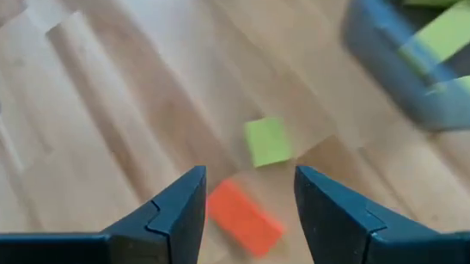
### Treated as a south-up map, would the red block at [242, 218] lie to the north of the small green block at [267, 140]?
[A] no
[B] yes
B

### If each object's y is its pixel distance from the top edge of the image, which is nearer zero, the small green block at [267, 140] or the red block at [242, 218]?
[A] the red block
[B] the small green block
B

